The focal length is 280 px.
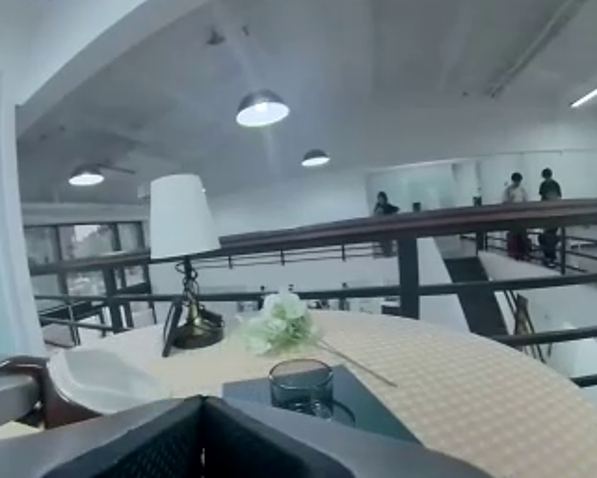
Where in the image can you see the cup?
[99,382]

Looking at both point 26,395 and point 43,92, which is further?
point 43,92

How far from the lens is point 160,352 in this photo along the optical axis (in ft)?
1.754

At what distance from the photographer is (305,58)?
11.817 ft

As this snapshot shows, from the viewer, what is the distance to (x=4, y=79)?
112.1 cm

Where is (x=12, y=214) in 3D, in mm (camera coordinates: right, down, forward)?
(-1771, -207, 1181)

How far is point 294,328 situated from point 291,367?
0.312 m

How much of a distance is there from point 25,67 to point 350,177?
213.76 inches

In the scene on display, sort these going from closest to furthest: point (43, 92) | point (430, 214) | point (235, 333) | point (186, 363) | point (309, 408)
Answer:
point (309, 408), point (186, 363), point (235, 333), point (430, 214), point (43, 92)

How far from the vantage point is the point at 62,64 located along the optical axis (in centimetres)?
114.4

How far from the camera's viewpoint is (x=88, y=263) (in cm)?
124.9

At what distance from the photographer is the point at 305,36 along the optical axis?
10.353 ft

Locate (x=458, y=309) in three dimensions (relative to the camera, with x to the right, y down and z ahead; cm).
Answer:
(196.5, 79.8, 335.3)

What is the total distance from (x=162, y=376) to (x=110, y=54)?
1.762 m

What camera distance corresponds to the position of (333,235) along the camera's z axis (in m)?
0.941

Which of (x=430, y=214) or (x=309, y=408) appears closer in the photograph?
(x=309, y=408)

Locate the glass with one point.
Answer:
[302,385]

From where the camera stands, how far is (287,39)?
3127mm

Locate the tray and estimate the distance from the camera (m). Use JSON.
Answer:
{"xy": [372, 421], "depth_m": 0.229}

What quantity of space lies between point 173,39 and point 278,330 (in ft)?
10.844
